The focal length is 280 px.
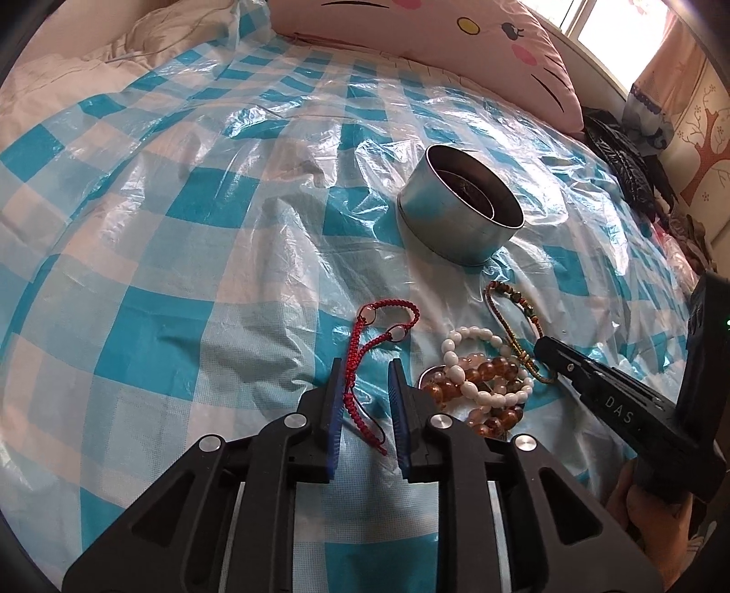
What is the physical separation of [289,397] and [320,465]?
0.046 meters

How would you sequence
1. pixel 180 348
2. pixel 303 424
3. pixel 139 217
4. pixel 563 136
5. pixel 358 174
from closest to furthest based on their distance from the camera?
pixel 303 424
pixel 180 348
pixel 139 217
pixel 358 174
pixel 563 136

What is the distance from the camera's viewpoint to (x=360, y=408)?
0.383ft

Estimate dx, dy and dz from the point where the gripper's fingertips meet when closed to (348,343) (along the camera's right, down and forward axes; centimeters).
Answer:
(-0.7, -1.2, 0.6)

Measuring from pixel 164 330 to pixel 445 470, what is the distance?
133 millimetres

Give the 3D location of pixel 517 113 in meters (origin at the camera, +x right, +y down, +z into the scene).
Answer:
(0.440, -0.521, 0.583)

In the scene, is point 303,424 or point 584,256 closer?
point 303,424

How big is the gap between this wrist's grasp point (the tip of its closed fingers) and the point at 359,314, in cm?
3.3

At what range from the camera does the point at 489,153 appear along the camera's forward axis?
1.145 feet

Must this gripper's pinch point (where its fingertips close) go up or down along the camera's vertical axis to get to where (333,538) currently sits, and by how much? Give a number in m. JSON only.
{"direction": "down", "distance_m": 0.052}

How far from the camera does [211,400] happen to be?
10.2 centimetres

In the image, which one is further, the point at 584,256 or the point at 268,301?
the point at 584,256

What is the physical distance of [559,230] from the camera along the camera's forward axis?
259 millimetres

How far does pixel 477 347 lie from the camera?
16.5 centimetres

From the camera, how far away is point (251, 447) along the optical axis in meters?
0.070

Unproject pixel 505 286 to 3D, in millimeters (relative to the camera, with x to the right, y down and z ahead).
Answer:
(115, -9, 207)

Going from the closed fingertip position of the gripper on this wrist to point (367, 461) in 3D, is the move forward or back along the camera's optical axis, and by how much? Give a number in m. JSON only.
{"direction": "back", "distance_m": 0.033}

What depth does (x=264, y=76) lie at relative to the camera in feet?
1.099

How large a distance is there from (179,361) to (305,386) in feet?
0.202

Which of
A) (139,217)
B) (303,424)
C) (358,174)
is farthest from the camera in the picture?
(358,174)

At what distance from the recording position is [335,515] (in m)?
0.079

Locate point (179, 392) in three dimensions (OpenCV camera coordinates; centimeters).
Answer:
(-8.0, 4.2, 9.9)

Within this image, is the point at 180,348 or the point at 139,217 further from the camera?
the point at 139,217

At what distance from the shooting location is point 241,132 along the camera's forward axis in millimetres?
212

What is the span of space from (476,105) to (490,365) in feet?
2.112

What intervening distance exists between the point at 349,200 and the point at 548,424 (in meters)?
0.205

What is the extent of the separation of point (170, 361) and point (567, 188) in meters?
0.648
